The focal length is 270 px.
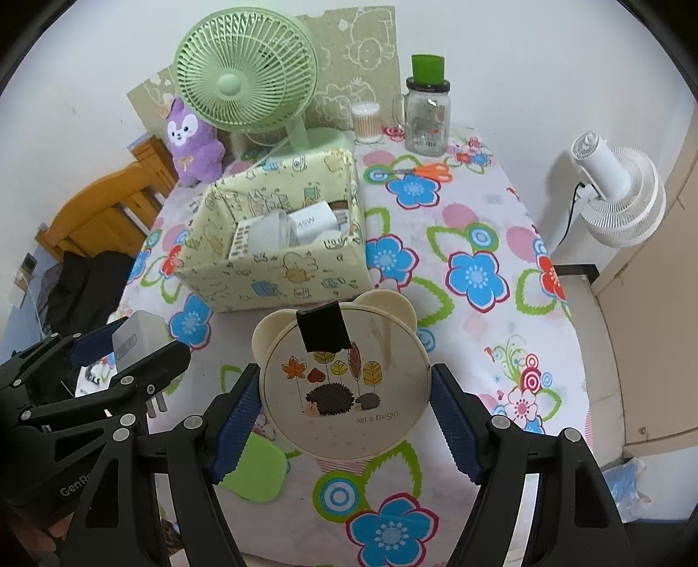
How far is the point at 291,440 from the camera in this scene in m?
0.10

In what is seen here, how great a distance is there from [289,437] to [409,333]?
0.222 ft

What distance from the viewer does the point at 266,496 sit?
205mm

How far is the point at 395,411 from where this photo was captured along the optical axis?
0.350ft

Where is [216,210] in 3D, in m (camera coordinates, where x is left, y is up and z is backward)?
(0.174, 0.118, -0.314)

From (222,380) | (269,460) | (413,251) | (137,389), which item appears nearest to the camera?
(137,389)

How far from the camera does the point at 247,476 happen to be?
21.6 cm

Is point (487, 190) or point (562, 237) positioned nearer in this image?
point (487, 190)

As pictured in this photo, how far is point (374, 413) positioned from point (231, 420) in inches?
2.32

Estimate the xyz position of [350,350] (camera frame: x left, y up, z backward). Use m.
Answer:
(-0.001, -0.021, -0.105)

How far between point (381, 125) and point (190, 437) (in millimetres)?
542

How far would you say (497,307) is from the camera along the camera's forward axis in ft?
0.89

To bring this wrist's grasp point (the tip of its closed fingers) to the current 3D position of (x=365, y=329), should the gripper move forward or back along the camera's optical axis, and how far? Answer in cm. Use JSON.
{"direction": "back", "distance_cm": 2.4}

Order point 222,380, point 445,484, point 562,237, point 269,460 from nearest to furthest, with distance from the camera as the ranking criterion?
point 445,484
point 269,460
point 222,380
point 562,237

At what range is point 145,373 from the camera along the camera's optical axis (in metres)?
0.10

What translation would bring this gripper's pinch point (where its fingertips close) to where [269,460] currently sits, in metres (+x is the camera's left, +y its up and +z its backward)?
(0.078, -0.124, -0.094)

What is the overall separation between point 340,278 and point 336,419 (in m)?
0.17

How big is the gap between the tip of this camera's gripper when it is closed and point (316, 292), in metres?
0.16

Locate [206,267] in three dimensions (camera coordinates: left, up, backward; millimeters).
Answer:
(134, 30, -231)

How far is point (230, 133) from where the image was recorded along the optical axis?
0.49 metres

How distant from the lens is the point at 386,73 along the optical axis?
1.261ft

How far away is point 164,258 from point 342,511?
18.50 inches

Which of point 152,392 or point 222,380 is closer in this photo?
point 152,392

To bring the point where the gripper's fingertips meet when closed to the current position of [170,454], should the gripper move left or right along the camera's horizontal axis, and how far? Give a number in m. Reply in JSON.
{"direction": "left", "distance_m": 0.050}

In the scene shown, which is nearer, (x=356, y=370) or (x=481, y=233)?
(x=356, y=370)

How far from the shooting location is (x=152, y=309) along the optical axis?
34.7cm

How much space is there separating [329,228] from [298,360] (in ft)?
0.81
